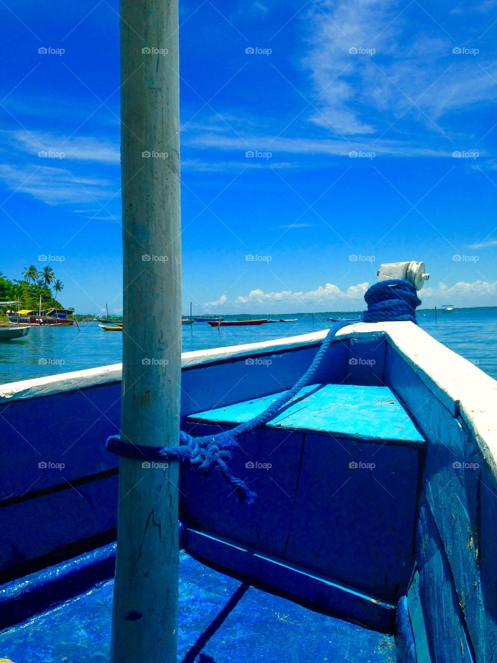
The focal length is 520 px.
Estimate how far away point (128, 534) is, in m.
0.98
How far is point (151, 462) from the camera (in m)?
0.97
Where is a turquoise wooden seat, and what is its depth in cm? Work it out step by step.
Pixel: (320, 485)
Edges: (187, 431), (415, 511)
Size in pixels = √((415 − 187)² + (511 − 431)²) = 242 px
Real size ≈ 74.1 cm
Depth = focal length × real size / size in pixels = 520 × 74.1 / 242 = 159.2 cm
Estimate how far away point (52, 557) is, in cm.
160.7
